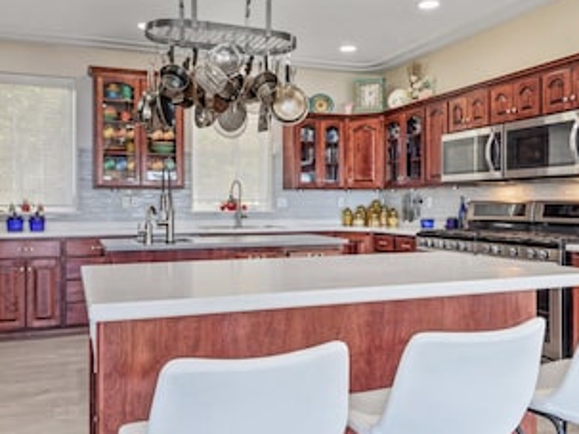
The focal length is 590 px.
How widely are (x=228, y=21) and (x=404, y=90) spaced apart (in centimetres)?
228

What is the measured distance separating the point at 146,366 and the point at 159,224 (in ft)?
12.4

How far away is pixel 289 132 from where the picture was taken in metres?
6.45

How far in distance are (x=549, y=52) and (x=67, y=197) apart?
14.9 feet

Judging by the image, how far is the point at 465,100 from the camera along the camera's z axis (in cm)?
524

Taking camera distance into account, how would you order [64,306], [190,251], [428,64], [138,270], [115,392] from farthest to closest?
[428,64] > [64,306] > [190,251] > [138,270] > [115,392]

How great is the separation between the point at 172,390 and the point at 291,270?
43.2 inches

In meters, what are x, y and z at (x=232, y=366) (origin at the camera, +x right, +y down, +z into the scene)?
(-0.12, 0.30, 1.22)

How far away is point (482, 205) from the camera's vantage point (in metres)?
5.32

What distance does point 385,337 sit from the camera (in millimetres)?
2122

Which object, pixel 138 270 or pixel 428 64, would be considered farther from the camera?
pixel 428 64

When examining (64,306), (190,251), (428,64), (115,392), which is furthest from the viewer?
(428,64)

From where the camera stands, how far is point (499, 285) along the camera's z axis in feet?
6.31

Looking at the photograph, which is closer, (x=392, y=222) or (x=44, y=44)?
(x=44, y=44)

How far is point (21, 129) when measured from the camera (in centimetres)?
564

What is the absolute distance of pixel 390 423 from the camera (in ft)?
5.03

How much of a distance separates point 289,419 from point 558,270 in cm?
134

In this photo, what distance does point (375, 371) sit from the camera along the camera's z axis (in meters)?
2.11

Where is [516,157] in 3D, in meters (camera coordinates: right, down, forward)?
(1.78, -0.47, 4.61)

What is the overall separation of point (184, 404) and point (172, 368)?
3.4 inches

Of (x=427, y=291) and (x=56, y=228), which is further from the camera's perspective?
(x=56, y=228)

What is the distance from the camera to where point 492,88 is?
193 inches

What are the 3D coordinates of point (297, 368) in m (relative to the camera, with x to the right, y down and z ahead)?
(0.02, 0.32, 1.28)
